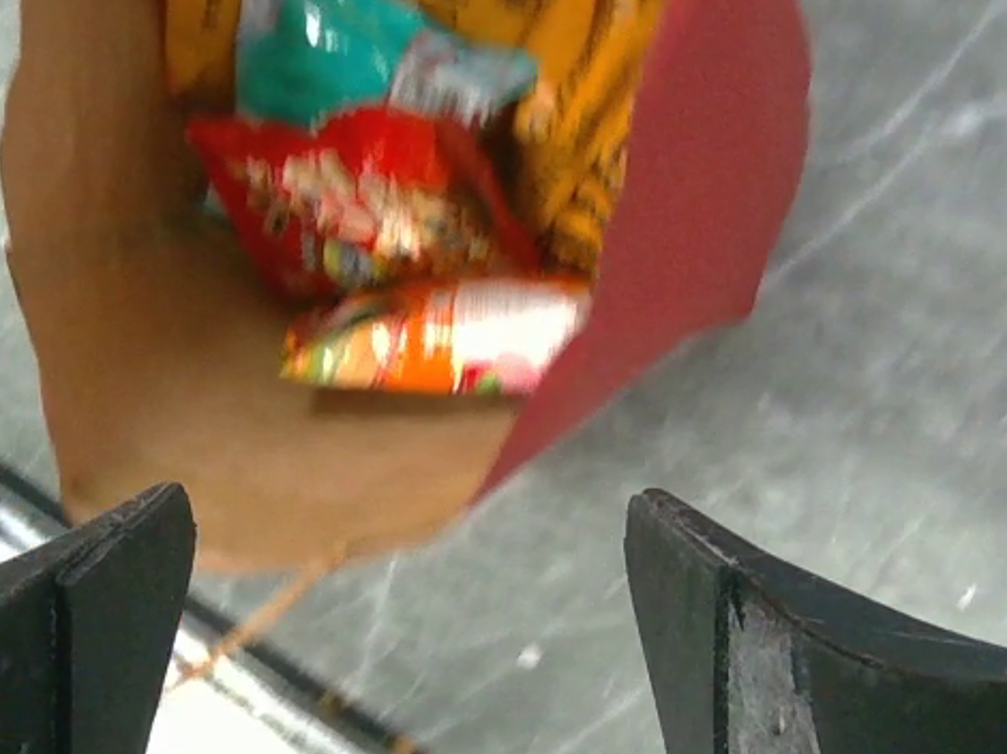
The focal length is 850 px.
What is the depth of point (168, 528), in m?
0.135
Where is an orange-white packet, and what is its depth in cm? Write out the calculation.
Pixel: (436, 339)
Edge pixels: (436, 283), (436, 395)
Apparent size = 395 - 283 = 112 px
True size ≈ 4.7 cm
Distance from the camera = focal length * true size / apparent size = 850 * 4.7 / 112 = 35.7 cm
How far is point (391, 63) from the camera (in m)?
0.348
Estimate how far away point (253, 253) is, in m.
0.402
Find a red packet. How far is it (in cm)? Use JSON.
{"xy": [361, 193], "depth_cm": 34.9}
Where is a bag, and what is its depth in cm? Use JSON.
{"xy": [125, 322], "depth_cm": 34.1}
